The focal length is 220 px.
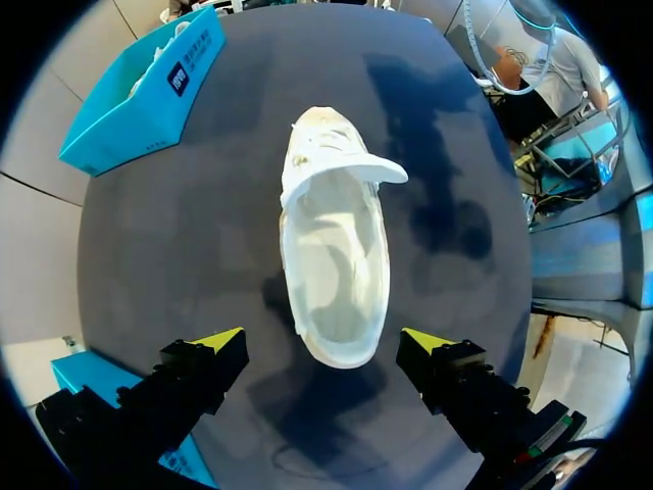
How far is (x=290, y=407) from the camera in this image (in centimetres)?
23.7

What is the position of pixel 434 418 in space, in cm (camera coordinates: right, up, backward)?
(17.9, -27.5, -23.8)

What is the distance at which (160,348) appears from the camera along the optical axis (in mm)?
237

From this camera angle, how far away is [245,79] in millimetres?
293

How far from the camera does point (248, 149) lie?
0.274 metres

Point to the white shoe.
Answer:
[337,245]

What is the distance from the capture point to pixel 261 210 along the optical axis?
0.265 meters

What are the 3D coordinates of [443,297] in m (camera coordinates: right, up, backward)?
(0.163, -0.066, -0.260)

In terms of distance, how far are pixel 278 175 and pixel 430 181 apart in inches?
8.51

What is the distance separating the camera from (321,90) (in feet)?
0.956

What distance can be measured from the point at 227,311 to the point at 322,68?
43.8 cm

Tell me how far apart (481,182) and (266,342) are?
0.411 meters

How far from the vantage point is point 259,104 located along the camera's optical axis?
0.934ft

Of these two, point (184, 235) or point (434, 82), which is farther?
point (434, 82)

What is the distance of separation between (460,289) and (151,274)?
45.8 centimetres

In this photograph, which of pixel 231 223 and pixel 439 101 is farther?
pixel 439 101

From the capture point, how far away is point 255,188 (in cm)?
26.8

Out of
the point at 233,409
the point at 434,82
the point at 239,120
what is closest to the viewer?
the point at 233,409
